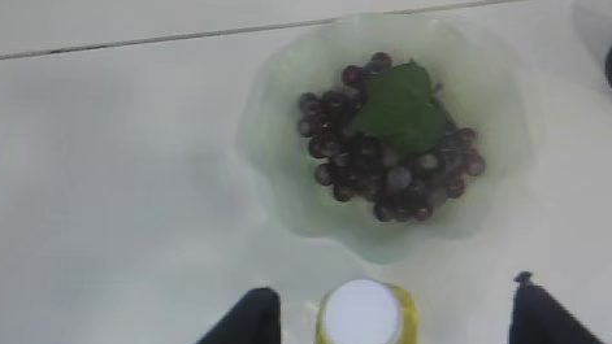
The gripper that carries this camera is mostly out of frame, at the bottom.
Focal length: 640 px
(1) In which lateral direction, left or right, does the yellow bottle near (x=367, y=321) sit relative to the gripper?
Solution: left
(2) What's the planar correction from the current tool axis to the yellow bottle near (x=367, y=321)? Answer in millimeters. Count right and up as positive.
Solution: (-11, -110)
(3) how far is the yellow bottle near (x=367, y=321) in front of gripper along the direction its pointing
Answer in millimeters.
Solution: 163
